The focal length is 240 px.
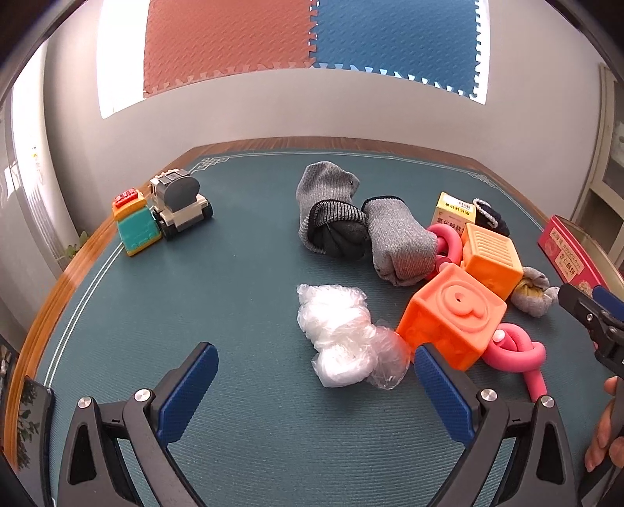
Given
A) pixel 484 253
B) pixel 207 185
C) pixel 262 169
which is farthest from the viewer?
pixel 262 169

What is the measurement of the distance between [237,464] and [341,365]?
0.086 metres

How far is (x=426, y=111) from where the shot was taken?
57.8cm

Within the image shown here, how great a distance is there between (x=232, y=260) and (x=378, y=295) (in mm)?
141

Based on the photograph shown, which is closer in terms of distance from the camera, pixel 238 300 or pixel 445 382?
pixel 445 382

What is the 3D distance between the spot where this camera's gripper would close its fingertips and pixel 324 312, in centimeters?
1.6

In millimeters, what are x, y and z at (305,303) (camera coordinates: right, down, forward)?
(-7, 19, 159)

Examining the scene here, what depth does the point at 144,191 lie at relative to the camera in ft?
1.269

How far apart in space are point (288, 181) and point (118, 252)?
27.8 cm

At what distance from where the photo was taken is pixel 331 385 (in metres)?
0.121

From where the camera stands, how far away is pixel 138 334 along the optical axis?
15.8 centimetres

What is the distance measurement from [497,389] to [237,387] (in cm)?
18.8

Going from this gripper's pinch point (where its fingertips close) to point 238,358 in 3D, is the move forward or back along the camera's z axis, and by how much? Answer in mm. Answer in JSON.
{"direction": "forward", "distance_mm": 22}

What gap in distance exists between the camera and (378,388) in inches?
5.46

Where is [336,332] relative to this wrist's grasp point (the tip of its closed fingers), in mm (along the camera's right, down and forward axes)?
(12, -2, -1)

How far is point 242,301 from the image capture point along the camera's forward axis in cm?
18.9

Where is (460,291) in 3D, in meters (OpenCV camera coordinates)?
(0.090, 0.011, 0.130)

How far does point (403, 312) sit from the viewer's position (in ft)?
0.600

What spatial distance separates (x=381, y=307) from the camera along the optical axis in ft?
0.613

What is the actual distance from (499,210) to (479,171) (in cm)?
28.1

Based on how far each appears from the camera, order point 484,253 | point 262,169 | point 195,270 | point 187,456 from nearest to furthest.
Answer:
point 187,456 → point 484,253 → point 195,270 → point 262,169

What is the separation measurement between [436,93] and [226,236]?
2.534ft

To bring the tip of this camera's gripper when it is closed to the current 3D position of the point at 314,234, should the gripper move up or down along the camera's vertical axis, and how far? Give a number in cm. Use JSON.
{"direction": "up", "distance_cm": 7.1}

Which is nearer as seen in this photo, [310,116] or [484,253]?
[484,253]

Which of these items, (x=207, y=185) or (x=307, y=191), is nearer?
(x=307, y=191)

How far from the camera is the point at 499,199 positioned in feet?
1.282

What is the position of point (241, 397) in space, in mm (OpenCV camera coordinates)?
(-46, 78, 132)
